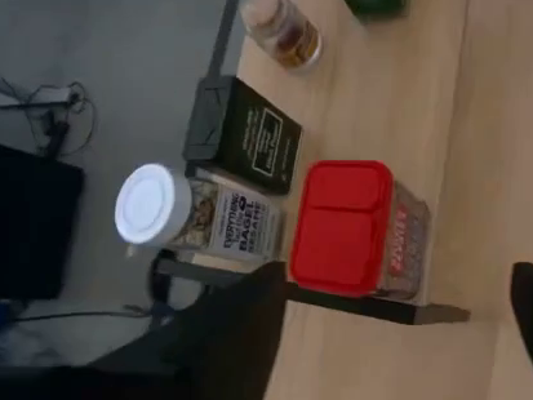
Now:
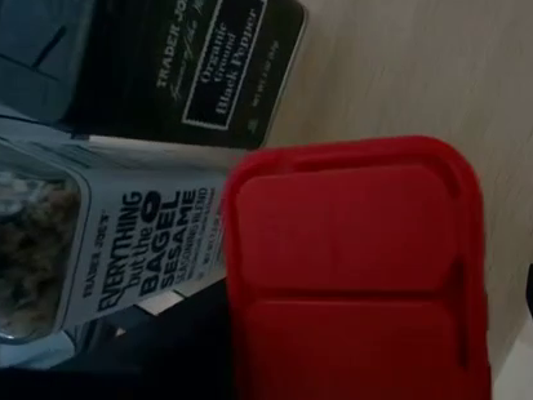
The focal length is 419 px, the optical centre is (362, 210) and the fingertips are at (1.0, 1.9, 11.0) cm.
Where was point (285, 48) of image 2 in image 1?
[294, 141]
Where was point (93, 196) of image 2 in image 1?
[223, 191]
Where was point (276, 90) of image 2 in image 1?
[293, 162]
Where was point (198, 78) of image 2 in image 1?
[257, 149]
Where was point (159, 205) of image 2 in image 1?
[245, 204]
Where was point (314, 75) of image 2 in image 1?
[310, 153]
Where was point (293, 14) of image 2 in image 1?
[295, 127]
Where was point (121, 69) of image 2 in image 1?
[231, 141]
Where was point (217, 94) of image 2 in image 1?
[265, 158]
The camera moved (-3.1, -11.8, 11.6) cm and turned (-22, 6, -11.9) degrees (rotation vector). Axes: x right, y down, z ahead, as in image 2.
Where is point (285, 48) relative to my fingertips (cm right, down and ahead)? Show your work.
In image 1: (294, 141)
Lens distortion: small
Without the rotation = (294, 141) rotated by (22, -6, 11.9) degrees = (270, -70)
Disparity in y = -70 - 48 = -118 px
Pixels from centre = -70 - 210 = -280 px
Depth = (focal length * move down - pixels from centre * move ahead) / disparity = (419 * (-11.8) - (-280) * 11.6) / (-118) = (-4944.2 - (-3248)) / (-118) = -1696.2 / (-118) = 14.4 cm
Right of the camera = (x - centre x) * depth / focal length = (285 - 362) * 14.4 / 419 = -2.6 cm
Down from the camera = (y - centre y) * depth / focal length = (48 - 210) * 14.4 / 419 = -5.6 cm
Offset = (right, down, depth) - fingertips = (-2.6, -5.6, 14.4) - (1.0, 1.9, 11.0) = (-3.6, -7.5, 3.4) cm
Between the fingers? no
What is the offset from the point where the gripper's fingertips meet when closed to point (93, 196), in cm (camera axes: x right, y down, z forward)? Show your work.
In image 1: (223, 191)
Lens distortion: small
Without the rotation = (223, 191) rotated by (22, -6, 11.9) degrees = (179, -26)
Disparity in y = -26 - 196 = -222 px
Pixels from centre = -26 - 210 = -236 px
Depth = (focal length * move down - pixels from centre * move ahead) / disparity = (419 * (-11.8) - (-236) * 11.6) / (-222) = (-4944.2 - (-2737.6)) / (-222) = -2206.6 / (-222) = 9.9 cm
Right of the camera = (x - centre x) * depth / focal length = (93 - 362) * 9.9 / 419 = -6.4 cm
Down from the camera = (y - centre y) * depth / focal length = (196 - 210) * 9.9 / 419 = -0.3 cm
Offset = (right, down, depth) - fingertips = (-6.4, -0.3, 9.9) - (1.0, 1.9, 11.0) = (-7.4, -2.2, -1.1) cm
Between the fingers? no
